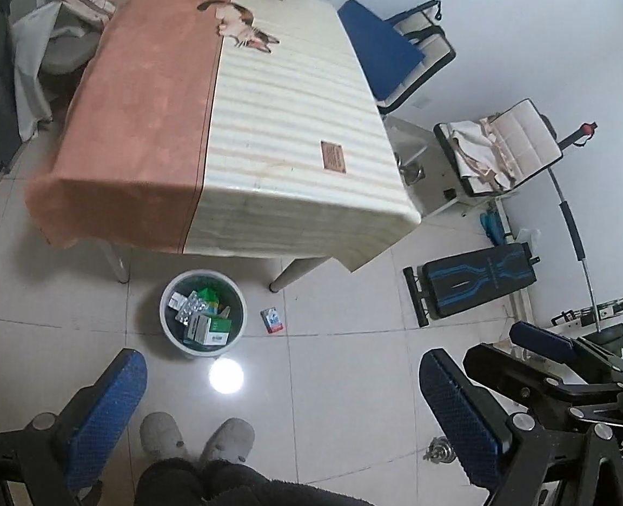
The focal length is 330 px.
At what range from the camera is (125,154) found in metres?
0.49

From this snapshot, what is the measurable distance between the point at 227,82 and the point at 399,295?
1.29 m

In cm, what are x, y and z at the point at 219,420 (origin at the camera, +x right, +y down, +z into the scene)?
(-31.3, 58.5, 103.4)

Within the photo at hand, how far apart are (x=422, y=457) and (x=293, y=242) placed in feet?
4.33

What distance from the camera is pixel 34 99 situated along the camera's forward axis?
3.022ft

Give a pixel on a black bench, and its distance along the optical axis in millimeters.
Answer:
[474,285], 1744 millimeters

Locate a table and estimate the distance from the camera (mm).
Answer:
(279, 141), 635 mm

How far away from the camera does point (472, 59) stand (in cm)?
157.4

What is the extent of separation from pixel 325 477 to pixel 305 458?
0.443 feet

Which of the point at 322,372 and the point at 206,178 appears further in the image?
the point at 322,372

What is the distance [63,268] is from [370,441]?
4.619 feet

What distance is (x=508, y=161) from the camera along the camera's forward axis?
5.429 ft

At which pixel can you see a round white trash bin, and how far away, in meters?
(203, 313), 0.924 meters

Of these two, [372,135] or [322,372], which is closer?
[372,135]

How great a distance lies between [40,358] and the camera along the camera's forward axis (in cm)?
80.9

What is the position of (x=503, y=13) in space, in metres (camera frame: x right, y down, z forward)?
(1.045, -1.267, 1.220)

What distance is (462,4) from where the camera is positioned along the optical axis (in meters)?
1.22

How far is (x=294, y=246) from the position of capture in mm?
779

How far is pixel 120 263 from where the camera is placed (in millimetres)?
873

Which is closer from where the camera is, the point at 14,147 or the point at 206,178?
the point at 206,178
